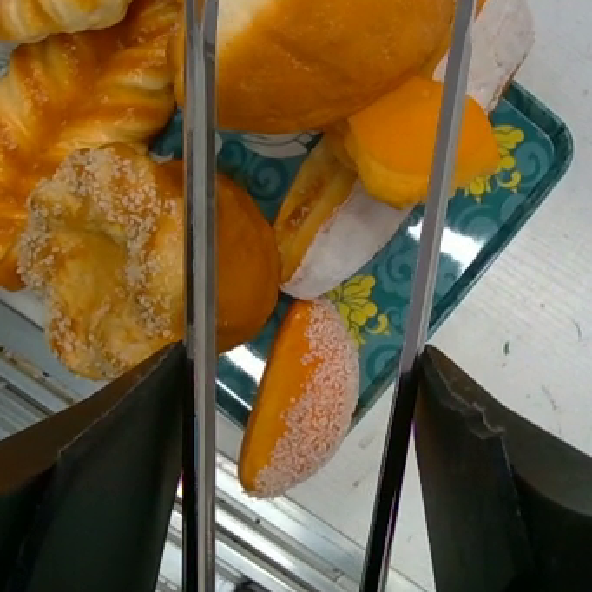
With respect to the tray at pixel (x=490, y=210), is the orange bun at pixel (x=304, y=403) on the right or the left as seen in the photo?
Left.

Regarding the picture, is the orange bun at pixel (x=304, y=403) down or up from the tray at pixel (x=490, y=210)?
Down.

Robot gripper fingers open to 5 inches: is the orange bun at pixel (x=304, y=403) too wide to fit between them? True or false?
False.

